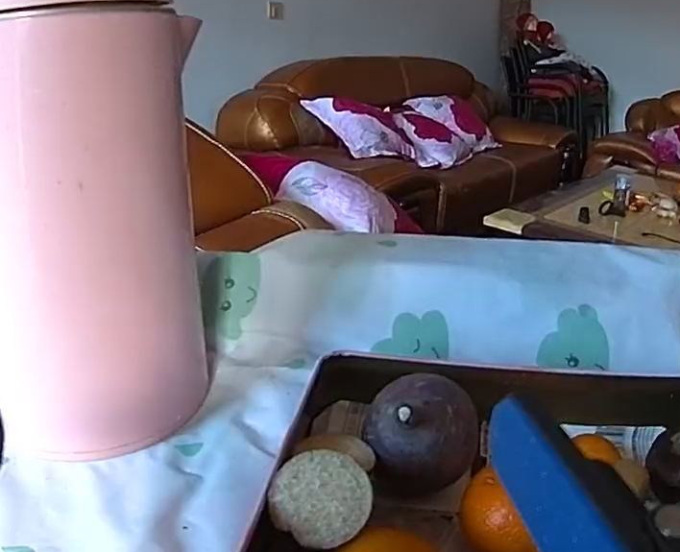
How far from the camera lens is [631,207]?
1.89m

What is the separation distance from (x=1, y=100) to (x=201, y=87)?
8.187 feet

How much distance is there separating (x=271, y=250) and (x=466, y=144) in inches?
105.15

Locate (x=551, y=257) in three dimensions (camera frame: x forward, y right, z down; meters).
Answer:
(0.350, 0.133, -0.009)

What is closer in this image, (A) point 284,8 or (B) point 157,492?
(B) point 157,492

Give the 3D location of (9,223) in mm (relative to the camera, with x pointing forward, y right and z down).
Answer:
(208, -132, -20)

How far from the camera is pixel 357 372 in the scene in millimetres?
274

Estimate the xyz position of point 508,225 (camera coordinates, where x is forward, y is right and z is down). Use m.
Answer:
(1.725, 0.512, -0.145)

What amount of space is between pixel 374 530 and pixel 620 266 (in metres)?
0.25

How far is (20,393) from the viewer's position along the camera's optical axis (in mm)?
234

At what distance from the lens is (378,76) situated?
2.99 m

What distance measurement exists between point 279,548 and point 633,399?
179 millimetres

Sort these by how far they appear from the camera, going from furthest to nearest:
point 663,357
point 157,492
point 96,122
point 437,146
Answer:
point 437,146
point 663,357
point 157,492
point 96,122

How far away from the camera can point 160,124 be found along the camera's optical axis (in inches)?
9.46

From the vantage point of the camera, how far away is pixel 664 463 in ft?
0.77

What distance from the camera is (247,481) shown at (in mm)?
246

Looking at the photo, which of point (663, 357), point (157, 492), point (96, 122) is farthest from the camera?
point (663, 357)

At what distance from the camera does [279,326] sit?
34.2cm

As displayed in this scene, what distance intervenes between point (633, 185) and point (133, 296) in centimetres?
234.6

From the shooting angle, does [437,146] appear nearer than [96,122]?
No

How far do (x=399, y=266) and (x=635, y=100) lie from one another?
4365 millimetres

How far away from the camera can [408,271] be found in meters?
0.35
